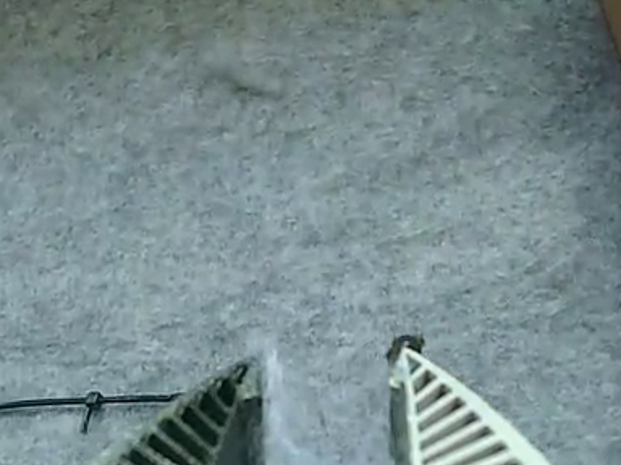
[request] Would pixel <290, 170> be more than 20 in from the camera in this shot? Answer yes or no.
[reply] No
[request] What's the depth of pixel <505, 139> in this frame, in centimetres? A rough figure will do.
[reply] 26 cm
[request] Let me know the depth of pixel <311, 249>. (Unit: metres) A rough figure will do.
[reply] 0.25 m
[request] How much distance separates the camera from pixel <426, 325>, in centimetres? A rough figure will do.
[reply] 23 cm
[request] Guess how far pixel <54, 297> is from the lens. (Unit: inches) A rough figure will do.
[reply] 10 in
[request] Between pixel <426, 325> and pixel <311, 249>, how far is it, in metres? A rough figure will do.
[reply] 0.05 m
